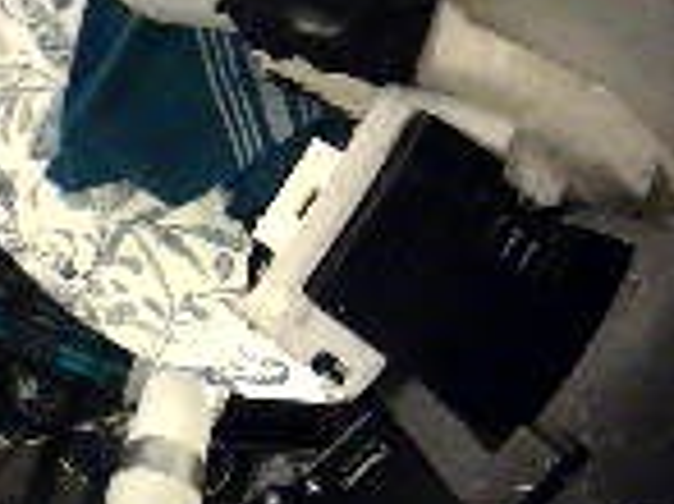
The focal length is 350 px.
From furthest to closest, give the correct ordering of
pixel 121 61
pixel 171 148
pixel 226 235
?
pixel 226 235 → pixel 171 148 → pixel 121 61

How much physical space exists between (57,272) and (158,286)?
0.372 ft

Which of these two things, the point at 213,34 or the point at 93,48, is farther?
the point at 93,48

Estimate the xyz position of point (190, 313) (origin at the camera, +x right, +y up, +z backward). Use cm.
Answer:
(-14.5, -6.6, -33.5)

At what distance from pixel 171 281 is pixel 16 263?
246 millimetres

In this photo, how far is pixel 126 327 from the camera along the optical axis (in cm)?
32.3

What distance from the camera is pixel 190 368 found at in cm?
36.2

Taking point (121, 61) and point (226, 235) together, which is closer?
point (121, 61)

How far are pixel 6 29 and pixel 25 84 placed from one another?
61mm

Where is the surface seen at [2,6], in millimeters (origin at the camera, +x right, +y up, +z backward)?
(-282, 234, -172)

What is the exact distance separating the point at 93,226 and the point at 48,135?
101 mm

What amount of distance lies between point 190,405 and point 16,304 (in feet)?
0.95

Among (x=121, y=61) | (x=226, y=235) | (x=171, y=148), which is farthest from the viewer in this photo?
(x=226, y=235)

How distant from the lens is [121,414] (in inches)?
17.92

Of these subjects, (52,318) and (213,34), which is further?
(52,318)

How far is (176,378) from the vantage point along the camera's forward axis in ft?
1.33

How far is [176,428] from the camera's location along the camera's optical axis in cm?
34.2

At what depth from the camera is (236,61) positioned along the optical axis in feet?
0.62

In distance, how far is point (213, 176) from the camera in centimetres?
22.4

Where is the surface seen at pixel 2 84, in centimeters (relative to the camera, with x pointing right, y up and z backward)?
(-29.4, 16.1, -20.0)

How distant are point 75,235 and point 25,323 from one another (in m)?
0.24

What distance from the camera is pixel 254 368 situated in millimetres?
379

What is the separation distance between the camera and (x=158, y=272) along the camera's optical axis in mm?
309
